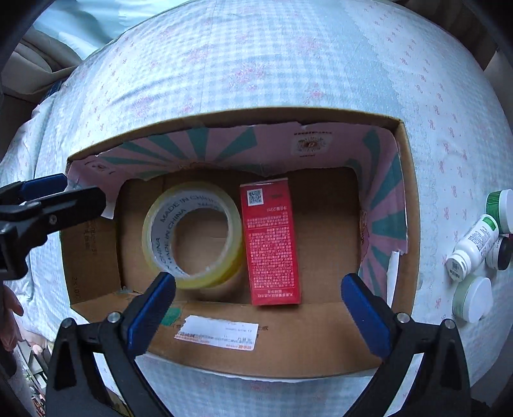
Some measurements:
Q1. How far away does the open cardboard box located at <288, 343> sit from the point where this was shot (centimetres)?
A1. Roughly 11.6 cm.

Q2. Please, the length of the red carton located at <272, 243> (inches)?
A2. Roughly 3.9 in.

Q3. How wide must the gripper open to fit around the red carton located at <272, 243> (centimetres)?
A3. Roughly 3.9 cm.

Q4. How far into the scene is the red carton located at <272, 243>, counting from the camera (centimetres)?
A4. Roughly 15.0 cm.

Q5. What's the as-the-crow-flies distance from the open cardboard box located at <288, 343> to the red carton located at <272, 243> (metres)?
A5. Roughly 0.076 m.

